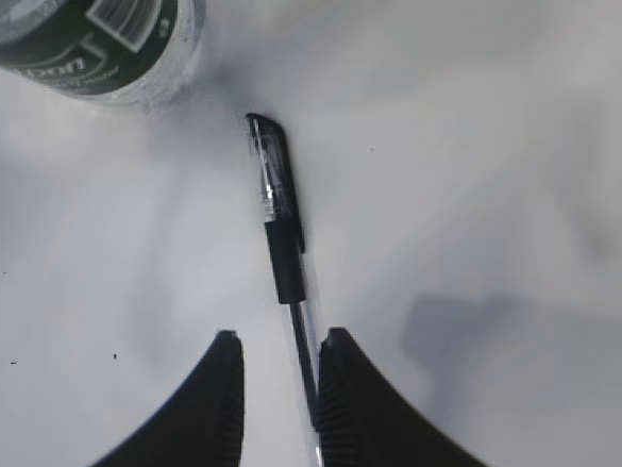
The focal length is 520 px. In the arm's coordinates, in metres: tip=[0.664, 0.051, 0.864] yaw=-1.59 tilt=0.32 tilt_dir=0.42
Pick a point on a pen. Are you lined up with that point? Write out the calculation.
Pen: pixel (280, 229)
Going straight down, the gripper lands at: (300, 282)
Offset right in the picture ≈ -0.007 m
Offset up in the picture ≈ 0.019 m
Picture right, in the arm's axes = (cos(yaw), sin(yaw)) = (cos(-1.59), sin(-1.59)) = (-0.019, -1.000)
Picture up, in the arm's axes = (-sin(yaw), cos(yaw)) = (1.000, -0.019)
Move = offset right × picture right + offset up × picture up = -0.007 × (-0.019, -1.000) + 0.019 × (1.000, -0.019) = (0.019, 0.007) m
Target = tip + move = (0.664, 0.051) + (0.019, 0.007) = (0.683, 0.058) m
Distance to move = √(0.019² + 0.007²) = 0.02025 m
Lined up (within 0.02 m)? 0.02025 ≥ 0.02, so no
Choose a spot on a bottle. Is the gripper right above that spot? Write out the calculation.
Bottle: pixel (80, 43)
Going straight down, the gripper lands at: (300, 282)
Offset right in the picture ≈ -0.052 m
Offset up in the picture ≈ 0.071 m
Picture right, in the arm's axes = (cos(yaw), sin(yaw)) = (cos(-1.59), sin(-1.59)) = (-0.019, -1.000)
Picture up, in the arm's axes = (-sin(yaw), cos(yaw)) = (1.000, -0.019)
Move = offset right × picture right + offset up × picture up = -0.052 × (-0.019, -1.000) + 0.071 × (1.000, -0.019) = (0.072, 0.051) m
Target = tip + move = (0.664, 0.051) + (0.072, 0.051) = (0.736, 0.102) m
Distance to move = √(0.072² + 0.051²) = 0.088 m
Lined up (within 0.02 m)? 0.088 ≥ 0.02, so no
